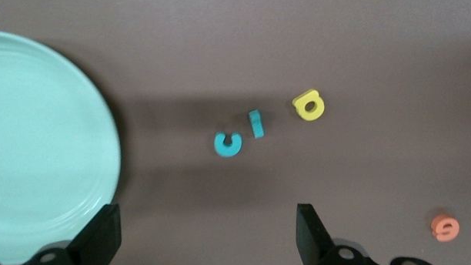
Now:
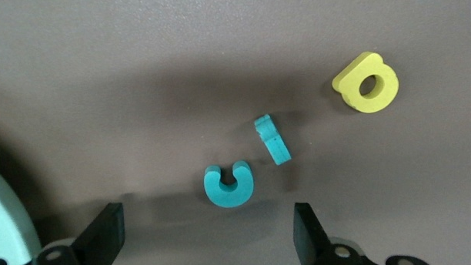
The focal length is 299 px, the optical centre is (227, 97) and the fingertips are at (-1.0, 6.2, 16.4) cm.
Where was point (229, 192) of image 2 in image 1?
[227, 148]
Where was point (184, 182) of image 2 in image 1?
[202, 139]
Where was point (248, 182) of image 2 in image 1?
[238, 144]
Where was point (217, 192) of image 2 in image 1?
[220, 147]
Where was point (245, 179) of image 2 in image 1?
[237, 142]
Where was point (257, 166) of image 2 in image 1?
[245, 136]
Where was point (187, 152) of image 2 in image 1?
[208, 122]
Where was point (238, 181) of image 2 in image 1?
[233, 142]
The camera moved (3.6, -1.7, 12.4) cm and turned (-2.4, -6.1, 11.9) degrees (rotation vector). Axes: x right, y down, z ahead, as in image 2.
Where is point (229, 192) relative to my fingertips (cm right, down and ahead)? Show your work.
In image 1: (227, 148)
Lens distortion: small
Without the rotation = (227, 148) rotated by (2.4, 6.1, -11.9) degrees = (268, 131)
Disparity in y = 131 - 192 = -61 px
Pixels from centre = 131 - 97 = 34 px
Depth = (focal length * move down - pixels from centre * move ahead) / disparity = (299 * (-1.7) - 34 * 12.4) / (-61) = (-508.3 - 421.6) / (-61) = -929.9 / (-61) = 15.2 cm
Right of the camera = (x - centre x) * depth / focal length = (229 - 227) * 15.2 / 299 = 0.1 cm
Down from the camera = (y - centre y) * depth / focal length = (192 - 97) * 15.2 / 299 = 4.8 cm
Offset = (right, down, depth) - fingertips = (0.1, 4.8, 15.2) - (-1.0, 6.2, 16.4) = (1.1, -1.4, -1.2) cm
Is that point where the fingertips would close? maybe
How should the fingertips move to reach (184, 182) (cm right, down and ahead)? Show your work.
In image 1: (202, 139)
Lens distortion: small
Without the rotation = (202, 139) rotated by (2.4, 6.1, -11.9) degrees = (242, 127)
Disparity in x = 242 - 184 = 58 px
Pixels from centre = 242 - 227 = 15 px
Depth = (focal length * move right - pixels from centre * move ahead) / disparity = (299 * 3.6 - 15 * 12.4) / 58 = (1076.4 - 186) / 58 = 890.4 / 58 = 15.4 cm
Right of the camera = (x - centre x) * depth / focal length = (184 - 227) * 15.4 / 299 = -2.2 cm
Down from the camera = (y - centre y) * depth / focal length = (182 - 97) * 15.4 / 299 = 4.4 cm
Offset = (right, down, depth) - fingertips = (-2.2, 4.4, 15.4) - (-1.0, 6.2, 16.4) = (-1.2, -1.8, -1.0) cm
Is that point where the fingertips would close? no
